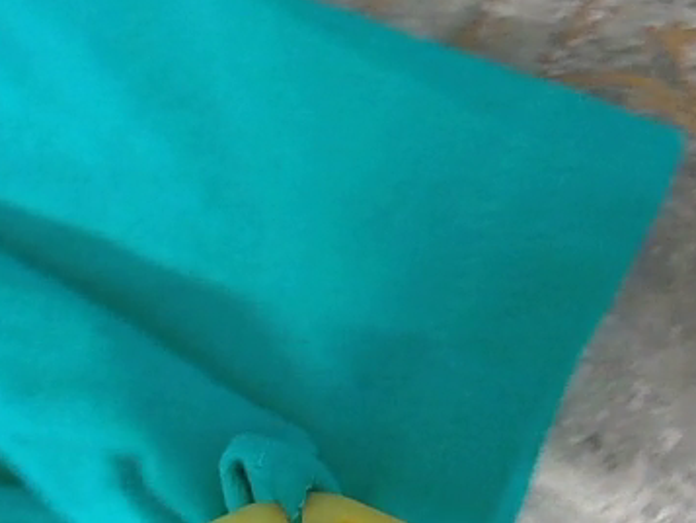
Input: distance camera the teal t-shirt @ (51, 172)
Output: 11.4 cm
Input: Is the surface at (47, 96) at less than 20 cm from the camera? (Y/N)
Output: Y
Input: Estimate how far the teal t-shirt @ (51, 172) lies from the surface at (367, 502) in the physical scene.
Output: 7.0 cm
